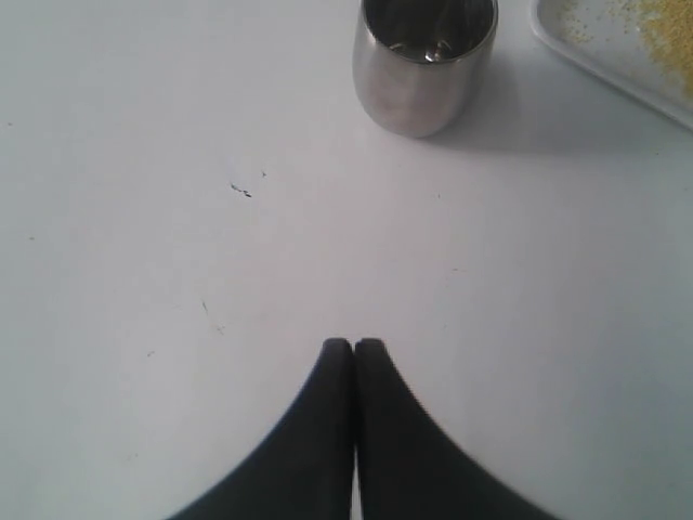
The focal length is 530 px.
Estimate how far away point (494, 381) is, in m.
0.28
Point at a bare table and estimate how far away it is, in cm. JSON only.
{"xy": [162, 217], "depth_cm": 30.7}
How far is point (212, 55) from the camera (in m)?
0.35
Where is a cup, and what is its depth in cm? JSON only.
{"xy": [423, 66], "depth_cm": 25.7}
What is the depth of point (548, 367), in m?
0.28
